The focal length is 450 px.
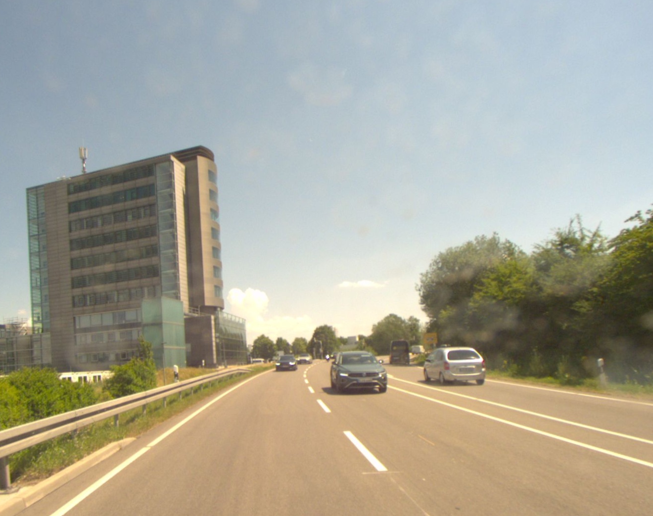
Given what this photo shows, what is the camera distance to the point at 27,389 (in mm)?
22628

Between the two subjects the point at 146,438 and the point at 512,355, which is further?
the point at 512,355

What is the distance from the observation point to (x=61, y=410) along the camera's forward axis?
24.3m

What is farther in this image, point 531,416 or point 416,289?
point 416,289

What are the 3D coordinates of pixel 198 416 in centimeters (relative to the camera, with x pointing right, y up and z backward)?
(-356, -435, -1163)

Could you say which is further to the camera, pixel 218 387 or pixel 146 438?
pixel 218 387

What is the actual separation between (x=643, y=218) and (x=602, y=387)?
7.37 meters

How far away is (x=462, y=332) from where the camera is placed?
165ft

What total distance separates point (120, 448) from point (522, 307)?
2802 centimetres

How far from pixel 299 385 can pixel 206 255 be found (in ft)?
204

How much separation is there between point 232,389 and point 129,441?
40.3ft

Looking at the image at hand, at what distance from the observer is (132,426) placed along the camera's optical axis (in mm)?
9648

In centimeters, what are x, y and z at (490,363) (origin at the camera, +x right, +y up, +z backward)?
(603, -401, -1738)

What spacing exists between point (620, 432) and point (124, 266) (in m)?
79.7

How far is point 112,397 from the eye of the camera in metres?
33.7

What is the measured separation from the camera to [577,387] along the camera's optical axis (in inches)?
656

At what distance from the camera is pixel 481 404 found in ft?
41.5

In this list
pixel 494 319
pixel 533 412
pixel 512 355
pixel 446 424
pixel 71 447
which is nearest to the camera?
pixel 71 447

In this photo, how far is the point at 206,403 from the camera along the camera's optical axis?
14658 millimetres

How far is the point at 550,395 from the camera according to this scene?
14761mm

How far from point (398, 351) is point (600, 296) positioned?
25.8m

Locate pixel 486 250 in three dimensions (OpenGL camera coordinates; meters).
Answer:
(14.75, 0.25, -46.32)

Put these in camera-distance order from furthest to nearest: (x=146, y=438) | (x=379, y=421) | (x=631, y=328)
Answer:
1. (x=631, y=328)
2. (x=379, y=421)
3. (x=146, y=438)
